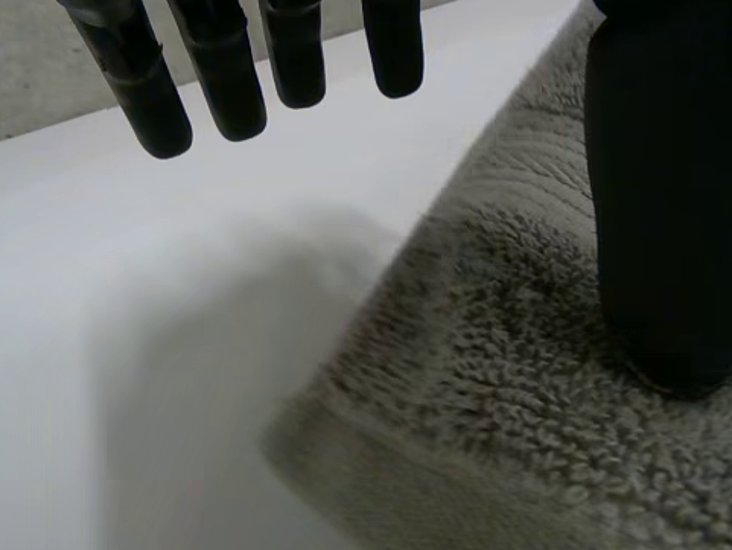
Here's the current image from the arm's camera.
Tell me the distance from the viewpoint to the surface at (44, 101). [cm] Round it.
49 centimetres.
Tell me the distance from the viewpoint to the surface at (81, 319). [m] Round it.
0.22 metres.
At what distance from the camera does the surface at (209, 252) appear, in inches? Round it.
9 inches.
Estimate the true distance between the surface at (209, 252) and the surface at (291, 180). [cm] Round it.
6 centimetres.
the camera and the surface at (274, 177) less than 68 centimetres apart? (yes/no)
Yes.
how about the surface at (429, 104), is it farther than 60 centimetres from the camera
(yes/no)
No.
